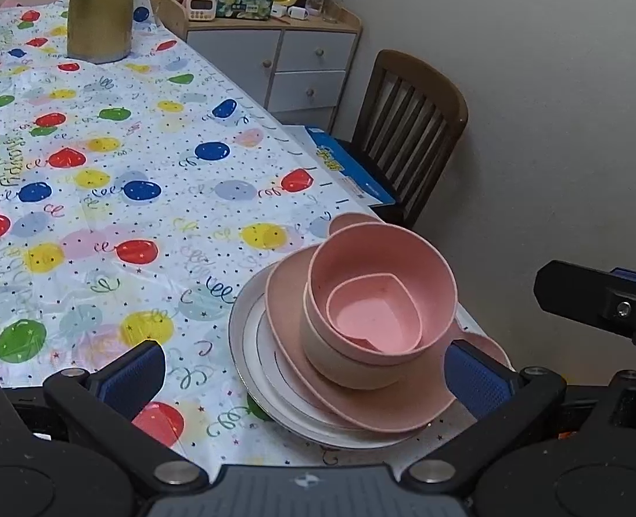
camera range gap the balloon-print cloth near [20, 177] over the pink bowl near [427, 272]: 4.0 inches
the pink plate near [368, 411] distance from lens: 12.8 inches
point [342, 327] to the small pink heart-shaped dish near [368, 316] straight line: 0.9 inches
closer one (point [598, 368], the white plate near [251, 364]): the white plate near [251, 364]
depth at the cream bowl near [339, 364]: 12.0 inches
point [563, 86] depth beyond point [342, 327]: 19.6 inches
